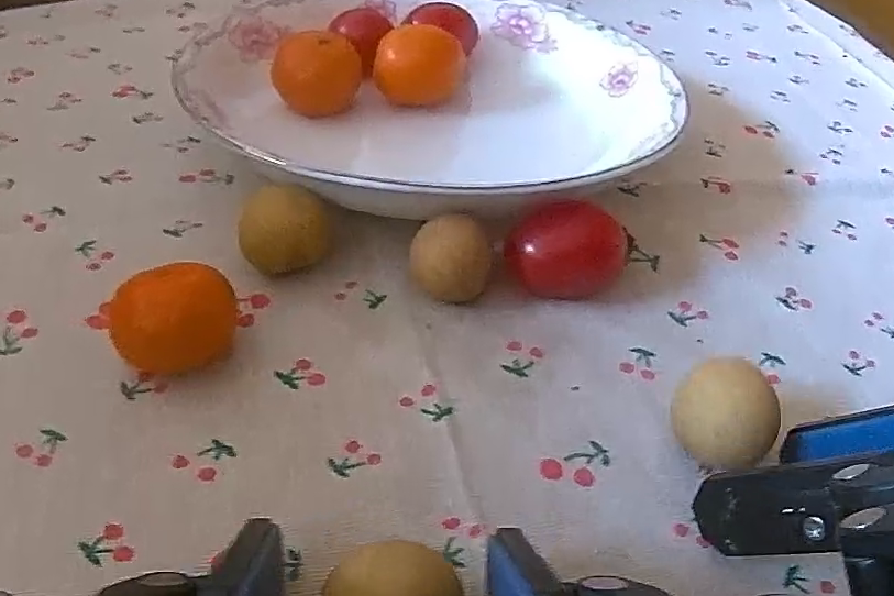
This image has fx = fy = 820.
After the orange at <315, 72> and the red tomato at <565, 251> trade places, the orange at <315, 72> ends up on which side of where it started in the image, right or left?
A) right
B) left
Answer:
A) right
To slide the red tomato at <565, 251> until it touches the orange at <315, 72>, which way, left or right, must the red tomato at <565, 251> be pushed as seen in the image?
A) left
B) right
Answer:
A) left
